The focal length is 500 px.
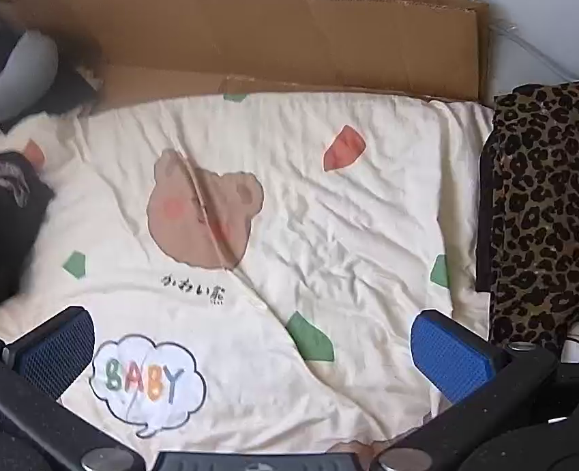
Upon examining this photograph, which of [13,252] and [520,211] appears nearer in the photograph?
[520,211]

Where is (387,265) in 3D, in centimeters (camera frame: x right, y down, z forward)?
(13.0, 4.0, 65.7)

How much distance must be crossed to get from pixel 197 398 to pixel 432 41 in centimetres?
56.8

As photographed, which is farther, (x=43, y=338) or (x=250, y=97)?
(x=250, y=97)

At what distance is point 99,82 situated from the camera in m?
0.974

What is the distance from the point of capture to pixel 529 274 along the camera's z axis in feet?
1.826

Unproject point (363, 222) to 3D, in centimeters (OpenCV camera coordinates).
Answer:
(10.3, -1.7, 69.2)

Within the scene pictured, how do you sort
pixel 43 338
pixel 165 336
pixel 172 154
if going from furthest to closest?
1. pixel 172 154
2. pixel 165 336
3. pixel 43 338

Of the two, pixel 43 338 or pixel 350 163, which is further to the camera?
pixel 350 163

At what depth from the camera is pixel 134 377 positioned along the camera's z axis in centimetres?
67.0

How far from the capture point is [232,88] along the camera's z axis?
0.863 m

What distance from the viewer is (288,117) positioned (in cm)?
79.3

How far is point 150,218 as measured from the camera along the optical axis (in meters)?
0.775

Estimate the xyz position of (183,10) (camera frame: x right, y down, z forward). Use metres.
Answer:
(-0.171, -0.366, 0.750)

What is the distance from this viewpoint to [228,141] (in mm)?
801

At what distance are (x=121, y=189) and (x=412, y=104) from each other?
0.493m

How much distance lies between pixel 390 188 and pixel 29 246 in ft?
2.021

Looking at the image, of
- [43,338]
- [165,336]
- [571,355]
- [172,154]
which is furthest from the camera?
[172,154]

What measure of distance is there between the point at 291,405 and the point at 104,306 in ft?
1.071

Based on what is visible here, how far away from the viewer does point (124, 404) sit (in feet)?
2.156

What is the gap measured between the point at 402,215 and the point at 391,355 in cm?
19.2

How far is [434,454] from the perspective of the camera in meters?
0.062

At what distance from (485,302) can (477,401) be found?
22.68 inches
